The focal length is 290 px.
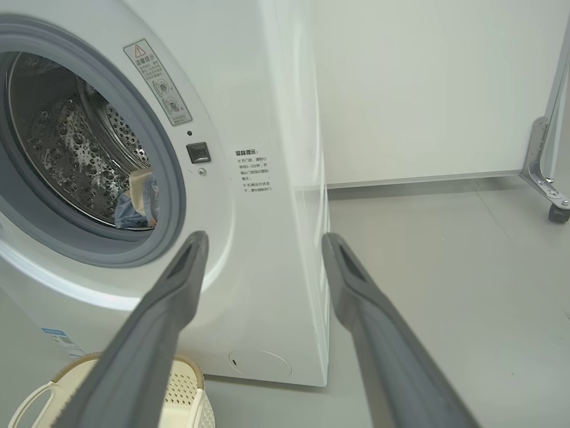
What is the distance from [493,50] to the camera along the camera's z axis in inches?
27.08

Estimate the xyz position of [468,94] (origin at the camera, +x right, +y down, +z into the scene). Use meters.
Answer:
(0.437, -0.286, 0.743)

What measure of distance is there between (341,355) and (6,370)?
0.745 m

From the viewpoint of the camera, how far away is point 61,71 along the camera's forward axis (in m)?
0.494

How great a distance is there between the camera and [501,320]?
56.6 centimetres

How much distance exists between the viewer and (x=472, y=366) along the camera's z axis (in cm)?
50.5

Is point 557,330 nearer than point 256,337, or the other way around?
point 256,337

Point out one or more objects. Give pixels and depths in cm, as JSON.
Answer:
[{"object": "clothes", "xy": [141, 205], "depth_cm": 41.7}]

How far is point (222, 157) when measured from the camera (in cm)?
27.2

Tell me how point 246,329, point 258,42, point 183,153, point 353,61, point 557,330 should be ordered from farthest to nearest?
point 353,61 > point 557,330 > point 246,329 > point 183,153 > point 258,42

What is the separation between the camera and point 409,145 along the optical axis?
819 mm

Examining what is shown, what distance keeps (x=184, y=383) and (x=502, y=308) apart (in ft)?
1.928

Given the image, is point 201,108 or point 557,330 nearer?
point 201,108

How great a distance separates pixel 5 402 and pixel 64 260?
0.426 metres

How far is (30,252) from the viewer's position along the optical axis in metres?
0.399

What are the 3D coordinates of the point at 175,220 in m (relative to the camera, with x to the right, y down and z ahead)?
(-0.127, 0.007, 0.326)

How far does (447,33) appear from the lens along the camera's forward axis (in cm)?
67.2

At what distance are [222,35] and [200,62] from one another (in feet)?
0.083
